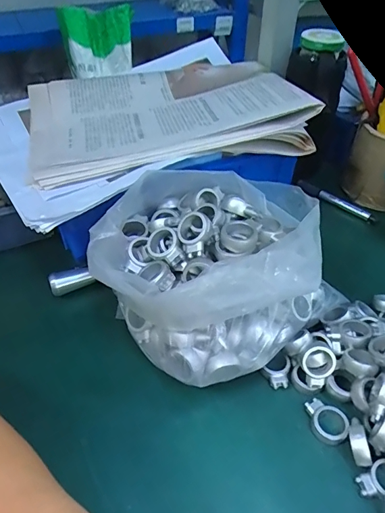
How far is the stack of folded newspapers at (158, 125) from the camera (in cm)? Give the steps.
Endpoints: (29, 162), (324, 103)
True span ≈ 31.6 cm
Span in the image = √((324 - 29)² + (162 - 103)²) = 301 px
Focal length ≈ 410 px
Depth = focal length × true span / span in the image = 410 × 31.6 / 301 = 43.0 cm
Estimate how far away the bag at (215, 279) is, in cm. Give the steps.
Endpoints: (89, 271), (322, 271)
True span ≈ 19.2 cm
Span in the image = 322 - 89 = 233 px
Depth = focal length × true span / span in the image = 410 × 19.2 / 233 = 33.8 cm
